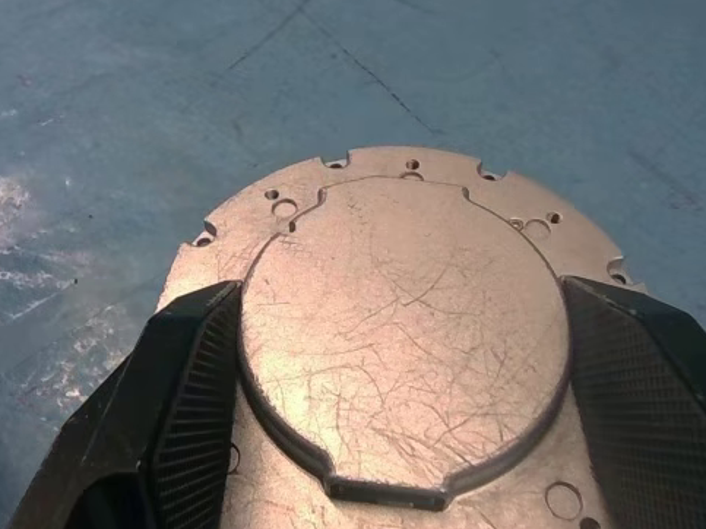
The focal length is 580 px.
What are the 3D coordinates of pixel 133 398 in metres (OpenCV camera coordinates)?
(-0.026, 0.016, 0.069)

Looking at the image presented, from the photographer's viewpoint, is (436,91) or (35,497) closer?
(35,497)

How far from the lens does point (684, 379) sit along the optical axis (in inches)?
2.76

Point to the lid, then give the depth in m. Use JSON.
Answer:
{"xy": [405, 328], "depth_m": 0.094}

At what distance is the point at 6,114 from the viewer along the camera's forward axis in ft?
0.613

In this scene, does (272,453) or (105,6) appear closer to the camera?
(272,453)

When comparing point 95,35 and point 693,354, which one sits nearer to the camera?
point 693,354

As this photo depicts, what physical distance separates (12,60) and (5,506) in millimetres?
162

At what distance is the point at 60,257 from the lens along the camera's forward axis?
0.154 meters

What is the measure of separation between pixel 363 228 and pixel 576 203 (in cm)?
9.6

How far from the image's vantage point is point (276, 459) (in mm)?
89

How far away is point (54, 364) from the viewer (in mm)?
136

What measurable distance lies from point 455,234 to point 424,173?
0.078 feet

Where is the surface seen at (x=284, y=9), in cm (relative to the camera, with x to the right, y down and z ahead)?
(-2.8, -10.5, 23.2)

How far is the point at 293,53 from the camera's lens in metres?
0.214

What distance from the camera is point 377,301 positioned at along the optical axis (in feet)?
0.319

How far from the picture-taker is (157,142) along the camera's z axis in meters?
0.182

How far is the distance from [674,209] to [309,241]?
0.127 m
